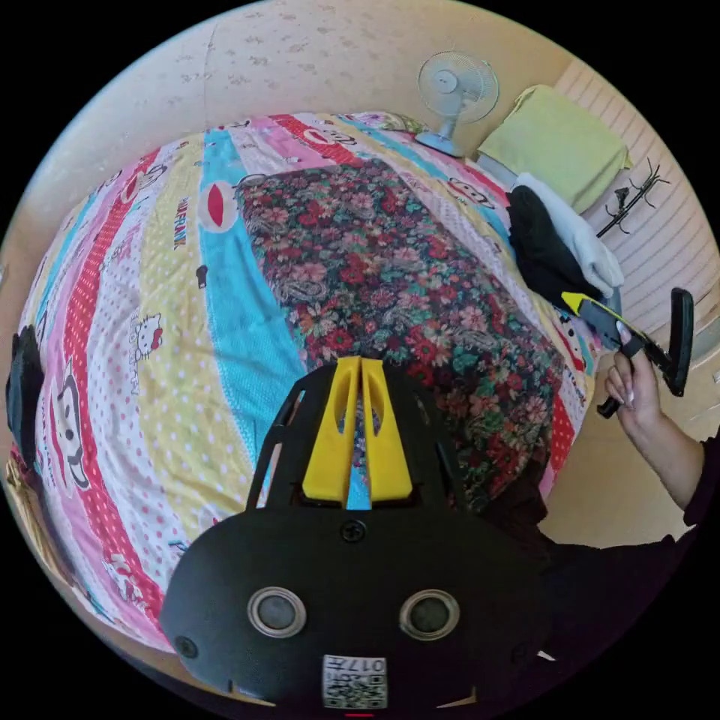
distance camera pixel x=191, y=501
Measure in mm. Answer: 144
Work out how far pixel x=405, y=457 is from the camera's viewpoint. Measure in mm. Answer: 72
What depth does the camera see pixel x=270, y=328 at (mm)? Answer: 229
